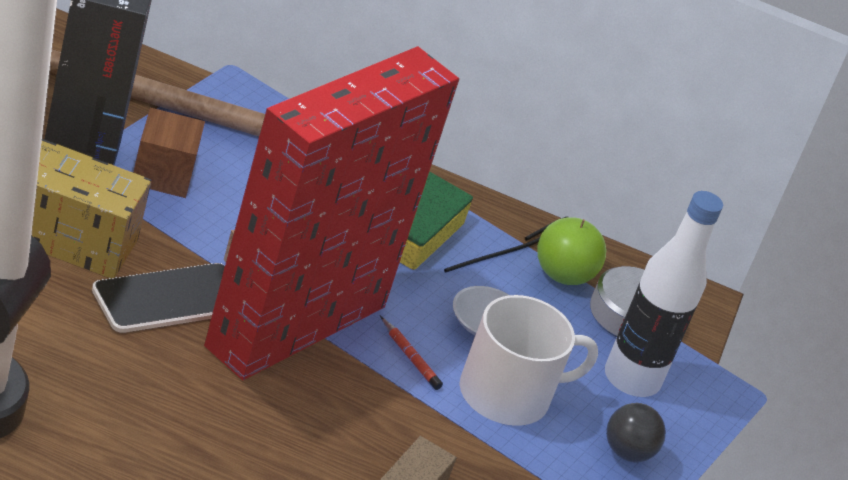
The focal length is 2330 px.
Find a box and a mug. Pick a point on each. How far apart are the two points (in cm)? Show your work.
Box: at (87, 209), depth: about 220.0 cm
Mug: at (512, 375), depth: about 218.8 cm
Difference in the image plane: about 43.1 cm
Depth difference = 220.0 - 218.8 = 1.2 cm
Straight-line distance = sqrt(difference in the image plane^2 + depth difference^2) = sqrt(43.1^2 + 1.2^2) = 43.1 cm
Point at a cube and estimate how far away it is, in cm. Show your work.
Position in the image: (168, 151)
Edges: (158, 190), (176, 114)
Size in pixels = sqrt((176 - 158)^2 + (190 - 114)^2) = 78 px
True size: about 7.9 cm
Depth = focal length * true size / size in pixels = 2330 * 7.9 / 78 = 236.0 cm
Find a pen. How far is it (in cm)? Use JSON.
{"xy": [413, 355], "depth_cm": 225.4}
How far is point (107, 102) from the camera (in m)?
2.284
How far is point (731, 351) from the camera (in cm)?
347.3
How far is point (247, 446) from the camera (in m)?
2.119
